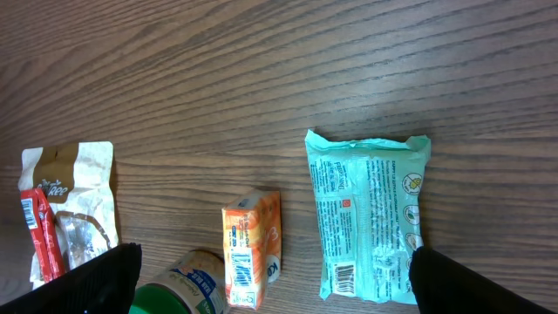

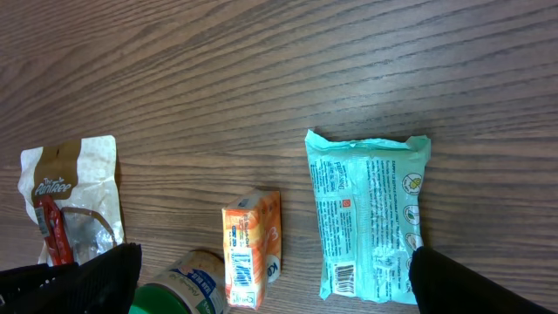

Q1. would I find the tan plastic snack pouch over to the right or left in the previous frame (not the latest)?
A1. left

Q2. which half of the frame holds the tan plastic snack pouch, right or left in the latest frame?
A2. left

